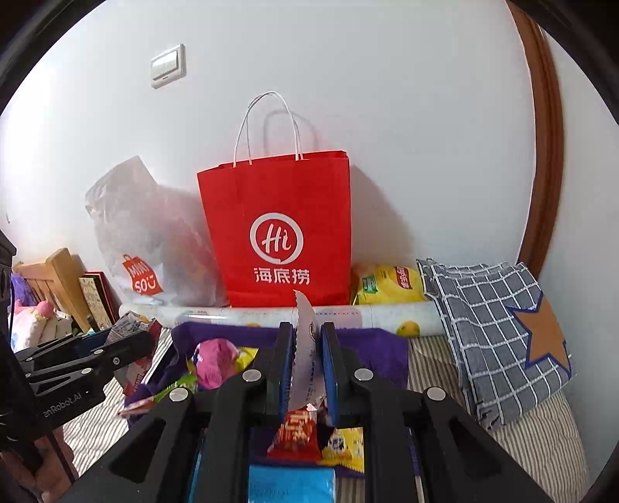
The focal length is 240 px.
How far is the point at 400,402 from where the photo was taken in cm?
6.0

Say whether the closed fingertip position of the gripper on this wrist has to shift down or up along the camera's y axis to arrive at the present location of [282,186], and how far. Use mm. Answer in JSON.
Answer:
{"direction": "up", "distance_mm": 150}

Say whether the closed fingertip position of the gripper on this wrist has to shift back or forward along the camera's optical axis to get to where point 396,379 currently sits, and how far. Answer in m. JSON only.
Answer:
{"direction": "forward", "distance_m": 0.133}

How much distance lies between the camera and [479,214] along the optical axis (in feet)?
1.297

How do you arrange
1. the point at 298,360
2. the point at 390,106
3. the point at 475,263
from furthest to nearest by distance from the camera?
1. the point at 475,263
2. the point at 390,106
3. the point at 298,360

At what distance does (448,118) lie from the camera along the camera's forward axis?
31.1cm

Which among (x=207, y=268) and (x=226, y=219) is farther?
(x=207, y=268)

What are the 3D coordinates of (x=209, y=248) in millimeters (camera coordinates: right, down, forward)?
(-194, -42, 456)

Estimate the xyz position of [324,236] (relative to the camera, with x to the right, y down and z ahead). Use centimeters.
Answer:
(2.8, -4.6, 34.3)

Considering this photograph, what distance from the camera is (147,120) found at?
0.355 m

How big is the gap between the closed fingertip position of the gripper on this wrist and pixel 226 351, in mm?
209

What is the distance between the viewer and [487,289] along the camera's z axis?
13.62 inches

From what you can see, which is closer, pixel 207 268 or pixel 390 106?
pixel 390 106

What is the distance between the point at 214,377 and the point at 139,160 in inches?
15.04

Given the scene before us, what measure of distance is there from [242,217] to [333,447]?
324 millimetres

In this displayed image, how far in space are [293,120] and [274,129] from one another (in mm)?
38

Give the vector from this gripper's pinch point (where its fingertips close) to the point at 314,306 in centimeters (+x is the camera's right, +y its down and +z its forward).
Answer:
(1.4, 2.4, 25.3)

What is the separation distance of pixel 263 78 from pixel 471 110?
387 millimetres

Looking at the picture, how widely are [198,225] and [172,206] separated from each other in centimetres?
8.6

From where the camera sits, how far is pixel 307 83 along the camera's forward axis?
31.6 cm

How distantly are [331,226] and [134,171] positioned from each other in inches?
13.78

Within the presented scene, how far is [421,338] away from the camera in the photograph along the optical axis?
1.158 feet

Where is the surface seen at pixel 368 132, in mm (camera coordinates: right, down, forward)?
(109, -235, 354)

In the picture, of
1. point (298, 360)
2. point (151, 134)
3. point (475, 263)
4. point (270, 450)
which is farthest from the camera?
point (475, 263)

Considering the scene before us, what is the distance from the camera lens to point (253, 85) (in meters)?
0.322

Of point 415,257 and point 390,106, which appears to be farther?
point 415,257

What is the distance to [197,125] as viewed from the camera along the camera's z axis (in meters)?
0.366
